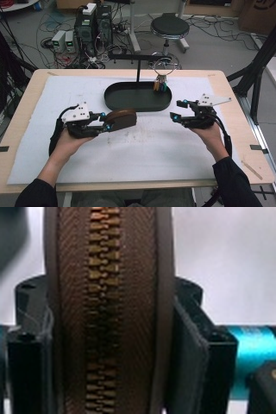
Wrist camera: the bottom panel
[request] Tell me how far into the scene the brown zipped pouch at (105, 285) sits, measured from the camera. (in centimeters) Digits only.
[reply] 8.1
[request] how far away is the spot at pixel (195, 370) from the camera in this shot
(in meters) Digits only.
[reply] 0.079
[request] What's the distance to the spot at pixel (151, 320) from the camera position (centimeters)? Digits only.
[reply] 8.5
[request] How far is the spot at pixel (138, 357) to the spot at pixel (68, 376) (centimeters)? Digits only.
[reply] 1.5
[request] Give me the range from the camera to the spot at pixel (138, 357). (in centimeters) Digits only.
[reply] 8.7
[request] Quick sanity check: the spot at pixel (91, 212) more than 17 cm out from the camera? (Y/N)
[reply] N
